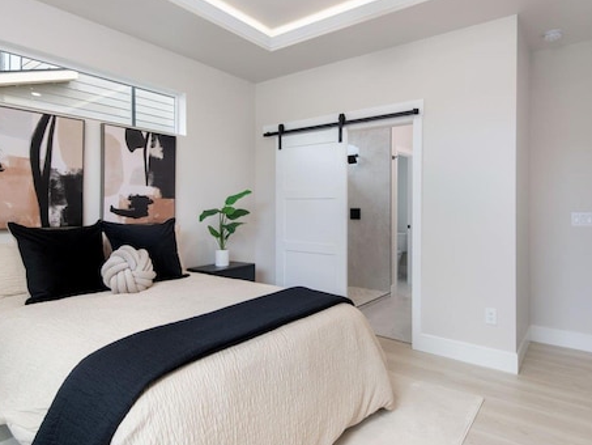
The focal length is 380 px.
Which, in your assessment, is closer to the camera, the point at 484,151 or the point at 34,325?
the point at 34,325

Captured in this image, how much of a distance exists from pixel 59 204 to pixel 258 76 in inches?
95.7

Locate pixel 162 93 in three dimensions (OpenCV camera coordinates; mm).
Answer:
(-1283, -1245, 3590)

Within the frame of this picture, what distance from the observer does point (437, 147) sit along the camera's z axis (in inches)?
124

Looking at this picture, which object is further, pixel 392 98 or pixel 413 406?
pixel 392 98

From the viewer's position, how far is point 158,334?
1589 mm

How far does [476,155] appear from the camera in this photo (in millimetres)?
2971

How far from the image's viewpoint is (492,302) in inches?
116

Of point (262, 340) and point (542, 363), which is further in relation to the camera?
point (542, 363)

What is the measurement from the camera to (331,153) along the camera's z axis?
3818 mm

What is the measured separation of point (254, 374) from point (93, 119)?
98.8 inches

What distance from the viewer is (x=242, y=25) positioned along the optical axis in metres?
3.13

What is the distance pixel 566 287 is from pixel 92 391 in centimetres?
373

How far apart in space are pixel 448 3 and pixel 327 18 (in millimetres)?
950

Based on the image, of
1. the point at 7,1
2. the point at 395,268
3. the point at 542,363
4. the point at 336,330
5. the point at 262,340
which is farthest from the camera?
the point at 395,268

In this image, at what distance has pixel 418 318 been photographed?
3286 mm

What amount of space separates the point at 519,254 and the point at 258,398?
2.42 m

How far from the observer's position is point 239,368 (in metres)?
1.50

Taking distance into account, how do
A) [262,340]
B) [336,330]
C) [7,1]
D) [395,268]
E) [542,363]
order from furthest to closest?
[395,268]
[542,363]
[7,1]
[336,330]
[262,340]

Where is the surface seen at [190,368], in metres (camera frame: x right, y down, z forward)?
(-0.38, 0.53, 1.38)

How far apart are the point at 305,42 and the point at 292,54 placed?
0.94 ft

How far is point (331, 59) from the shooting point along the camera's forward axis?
367 cm

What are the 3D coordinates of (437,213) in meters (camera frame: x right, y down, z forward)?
(1.20, -0.08, 3.18)
